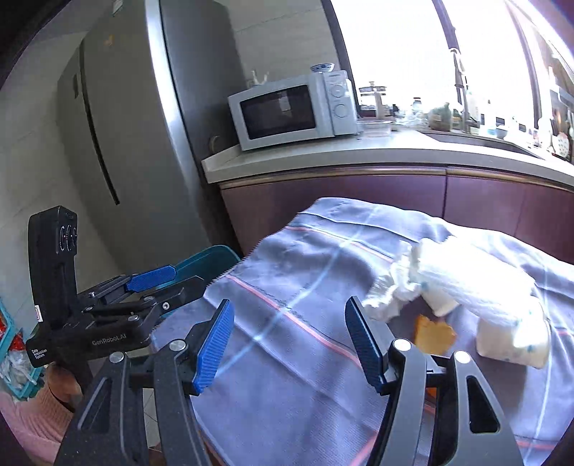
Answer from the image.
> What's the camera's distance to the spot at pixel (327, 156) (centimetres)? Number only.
55.3
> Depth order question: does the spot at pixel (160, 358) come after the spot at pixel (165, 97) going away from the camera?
nope
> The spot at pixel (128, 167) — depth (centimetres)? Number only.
63.8
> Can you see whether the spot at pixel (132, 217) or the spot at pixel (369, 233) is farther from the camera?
spot at pixel (132, 217)
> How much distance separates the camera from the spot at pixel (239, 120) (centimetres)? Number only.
74.0
